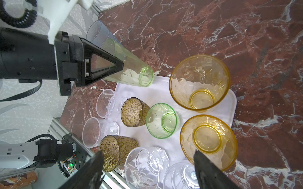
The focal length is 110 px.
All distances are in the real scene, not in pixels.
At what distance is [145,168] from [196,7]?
1.644 feet

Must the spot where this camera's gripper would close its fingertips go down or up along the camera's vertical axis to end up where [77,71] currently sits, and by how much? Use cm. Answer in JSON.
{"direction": "up", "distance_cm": 7.9}

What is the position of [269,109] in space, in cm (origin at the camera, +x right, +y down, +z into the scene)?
(24.8, 2.7, 21.6)

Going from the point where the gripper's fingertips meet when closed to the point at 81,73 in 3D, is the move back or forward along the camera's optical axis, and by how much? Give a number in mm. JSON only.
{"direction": "forward", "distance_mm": 55}

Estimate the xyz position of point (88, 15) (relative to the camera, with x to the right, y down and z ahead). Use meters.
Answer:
(-0.406, -0.508, 0.723)

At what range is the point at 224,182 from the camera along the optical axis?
0.062 m

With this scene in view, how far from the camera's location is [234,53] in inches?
10.65

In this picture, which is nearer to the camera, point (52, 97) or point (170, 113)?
point (170, 113)

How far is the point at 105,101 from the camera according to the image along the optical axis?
18.28 inches

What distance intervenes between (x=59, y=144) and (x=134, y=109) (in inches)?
15.63

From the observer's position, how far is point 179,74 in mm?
189

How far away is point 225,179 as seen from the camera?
0.210ft

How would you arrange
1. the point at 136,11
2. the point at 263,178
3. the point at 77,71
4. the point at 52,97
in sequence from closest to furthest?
the point at 77,71, the point at 263,178, the point at 136,11, the point at 52,97

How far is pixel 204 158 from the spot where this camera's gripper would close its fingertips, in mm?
45

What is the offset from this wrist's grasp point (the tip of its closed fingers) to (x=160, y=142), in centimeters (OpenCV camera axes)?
(3.4, 7.5, 20.9)

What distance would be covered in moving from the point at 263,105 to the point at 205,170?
0.816 feet

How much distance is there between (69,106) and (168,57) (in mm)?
602

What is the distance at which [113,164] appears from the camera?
0.248m

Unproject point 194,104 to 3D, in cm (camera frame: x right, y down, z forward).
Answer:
(12.4, 2.4, 28.4)

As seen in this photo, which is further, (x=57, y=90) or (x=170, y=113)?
(x=57, y=90)

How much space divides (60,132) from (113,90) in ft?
1.423

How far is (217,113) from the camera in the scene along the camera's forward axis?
254 millimetres

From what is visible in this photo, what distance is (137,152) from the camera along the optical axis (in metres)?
0.264

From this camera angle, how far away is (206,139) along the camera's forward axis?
0.250 meters

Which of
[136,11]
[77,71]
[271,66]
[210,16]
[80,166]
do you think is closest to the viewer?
[77,71]

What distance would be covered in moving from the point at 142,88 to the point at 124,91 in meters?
0.082

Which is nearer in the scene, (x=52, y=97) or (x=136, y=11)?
(x=136, y=11)
